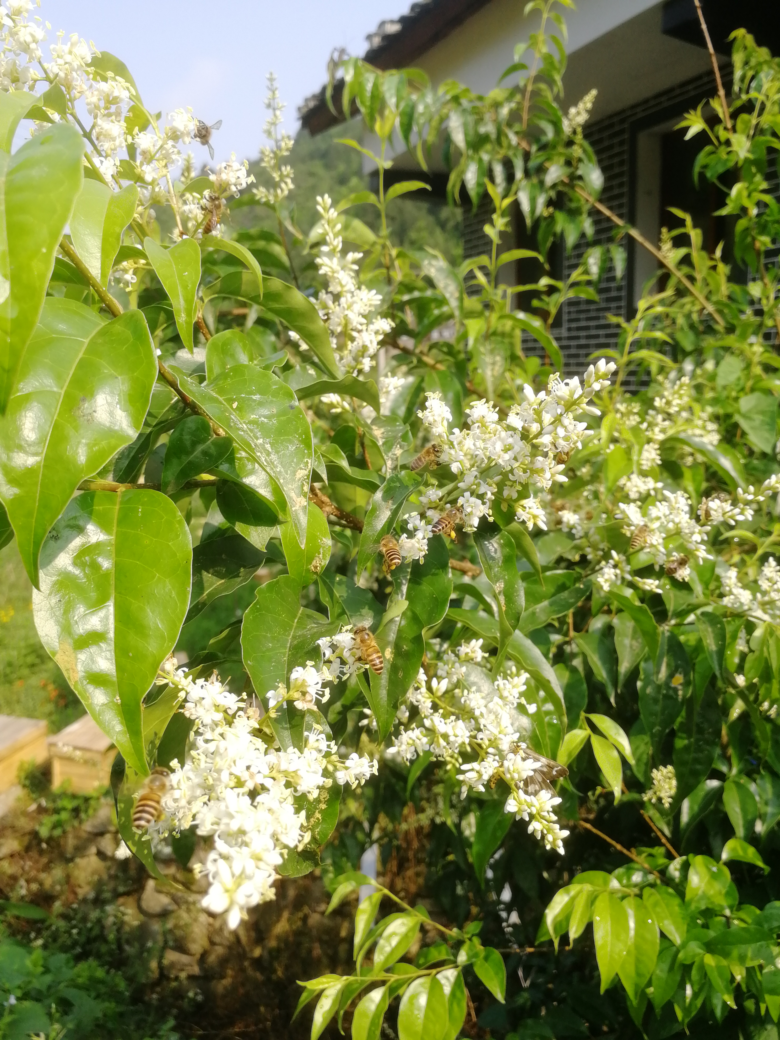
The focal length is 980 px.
camera range to the white flower cluster at pixel (249, 790) (inches) ... 15.4
the green leaf at pixel (113, 603) camera distance (inches) ... 14.6
viewer distance to the surface at (687, 840) (inches) ... 26.6
the branch at pixel (651, 250) distance from lens (inches) ... 35.8
